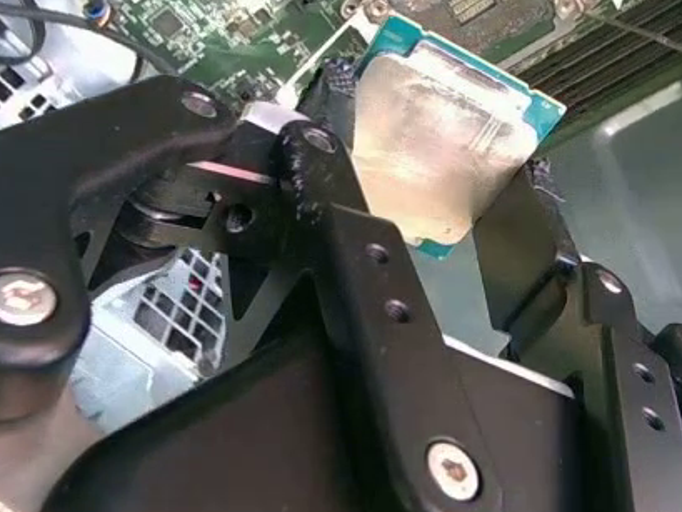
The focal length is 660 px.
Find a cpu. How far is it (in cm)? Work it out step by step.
Location: (442, 142)
Edges: (354, 98), (504, 183)
Size in the image = √((504 − 354)² + (183 − 98)²) = 172 px
Real size ≈ 4.0 cm
Depth = focal length × real size ÷ size in the image = 660 × 4.0 ÷ 172 = 15.3 cm
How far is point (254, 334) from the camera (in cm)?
9.7
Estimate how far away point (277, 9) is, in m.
0.304
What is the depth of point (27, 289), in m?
0.061
